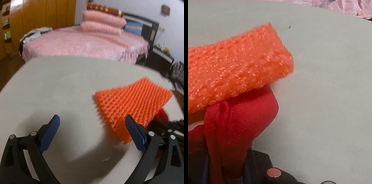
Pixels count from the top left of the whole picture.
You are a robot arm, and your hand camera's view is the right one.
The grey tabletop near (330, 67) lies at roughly 18.1 cm from the camera.
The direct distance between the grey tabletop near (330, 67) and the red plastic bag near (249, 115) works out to 10.8 cm.
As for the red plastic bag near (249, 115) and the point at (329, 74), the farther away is the point at (329, 74).
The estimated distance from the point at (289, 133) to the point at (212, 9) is 23.3 cm.
